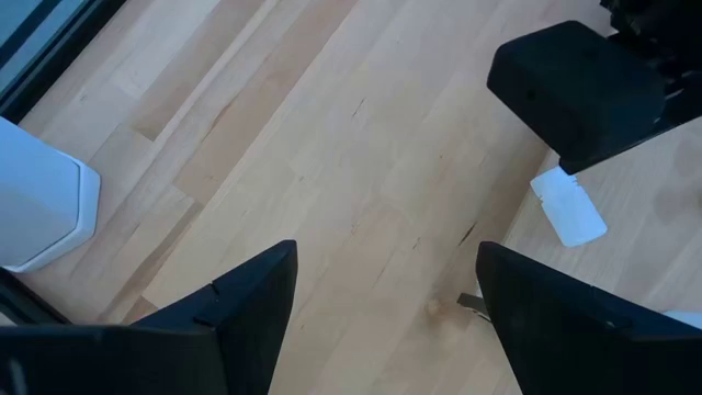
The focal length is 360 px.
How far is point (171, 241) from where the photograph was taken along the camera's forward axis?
1.177 ft

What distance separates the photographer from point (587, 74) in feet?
0.45

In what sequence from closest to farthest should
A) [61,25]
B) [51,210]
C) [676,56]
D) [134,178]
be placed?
[676,56] → [51,210] → [134,178] → [61,25]

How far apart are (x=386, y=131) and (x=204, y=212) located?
0.678 feet

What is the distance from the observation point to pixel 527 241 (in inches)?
11.86

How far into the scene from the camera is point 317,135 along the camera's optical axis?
0.38 m

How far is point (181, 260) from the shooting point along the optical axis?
35.4cm

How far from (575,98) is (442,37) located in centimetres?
29.9

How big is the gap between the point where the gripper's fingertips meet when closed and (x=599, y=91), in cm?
10.4

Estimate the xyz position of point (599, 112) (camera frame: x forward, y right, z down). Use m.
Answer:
(0.129, 0.090, -0.032)

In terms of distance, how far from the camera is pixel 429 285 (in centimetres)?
33.9

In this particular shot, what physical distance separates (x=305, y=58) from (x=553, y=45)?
0.30 meters

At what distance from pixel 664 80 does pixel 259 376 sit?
7.41 inches

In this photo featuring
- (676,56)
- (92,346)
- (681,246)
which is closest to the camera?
(92,346)

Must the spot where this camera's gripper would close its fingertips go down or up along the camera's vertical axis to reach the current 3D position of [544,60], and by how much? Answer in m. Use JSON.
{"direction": "up", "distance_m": 0.076}

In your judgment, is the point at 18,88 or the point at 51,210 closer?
the point at 51,210

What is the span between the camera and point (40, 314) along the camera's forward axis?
33.7 centimetres

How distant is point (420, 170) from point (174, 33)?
32.6cm

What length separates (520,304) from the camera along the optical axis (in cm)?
8.2

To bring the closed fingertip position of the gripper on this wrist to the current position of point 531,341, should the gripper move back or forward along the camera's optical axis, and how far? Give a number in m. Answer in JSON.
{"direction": "back", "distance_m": 0.031}

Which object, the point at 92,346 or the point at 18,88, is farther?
the point at 18,88

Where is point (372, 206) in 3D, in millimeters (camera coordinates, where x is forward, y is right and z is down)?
(358, 18, 6)

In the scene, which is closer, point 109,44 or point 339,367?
point 339,367

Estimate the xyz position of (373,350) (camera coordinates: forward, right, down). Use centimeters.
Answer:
(32.9, 1.8, 13.9)

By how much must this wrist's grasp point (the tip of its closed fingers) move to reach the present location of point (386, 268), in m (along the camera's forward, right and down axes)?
(0.235, 0.021, 0.046)

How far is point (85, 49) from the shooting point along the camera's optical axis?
410 mm

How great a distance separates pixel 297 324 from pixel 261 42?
0.31 metres
